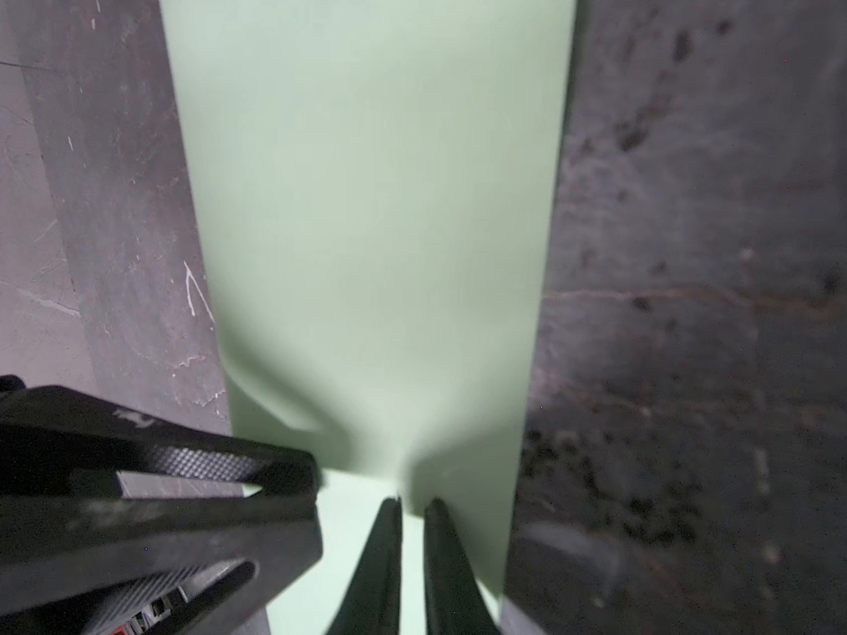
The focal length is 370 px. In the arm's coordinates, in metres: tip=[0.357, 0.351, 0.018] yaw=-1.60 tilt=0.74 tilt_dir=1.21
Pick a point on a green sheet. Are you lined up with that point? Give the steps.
Green sheet: pixel (368, 90)
Going straight down, the gripper lands at: (417, 510)
Error right in the image ≈ -0.004 m
Error up in the image ≈ 0.091 m
Image right, in the arm's axes = (cos(yaw), sin(yaw)) = (cos(-1.60), sin(-1.60)) = (-0.029, -1.000)
Image up, in the arm's axes = (-sin(yaw), cos(yaw)) = (1.000, -0.029)
Move = error right · image right + error up · image up = -0.004 · (-0.029, -1.000) + 0.091 · (1.000, -0.029) = (0.091, 0.001) m
New position = tip + move = (0.357, 0.351) + (0.091, 0.001) = (0.448, 0.352) m
Distance to move = √(0.091² + 0.001²) = 0.091 m
Lined up (within 0.02 m)? 0.091 ≥ 0.02, so no
